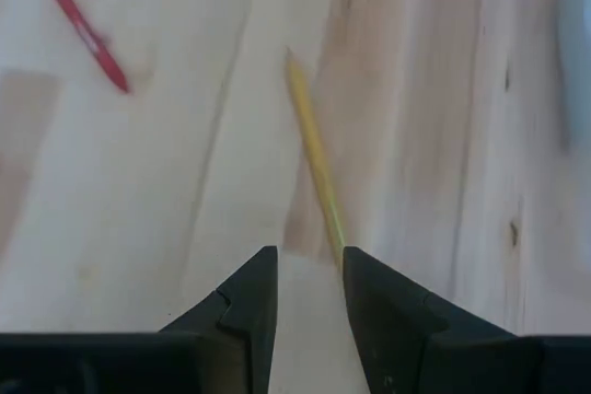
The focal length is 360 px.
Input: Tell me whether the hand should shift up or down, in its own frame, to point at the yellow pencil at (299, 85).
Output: Move the gripper up.
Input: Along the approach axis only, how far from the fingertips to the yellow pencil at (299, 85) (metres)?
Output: Still 0.096 m.
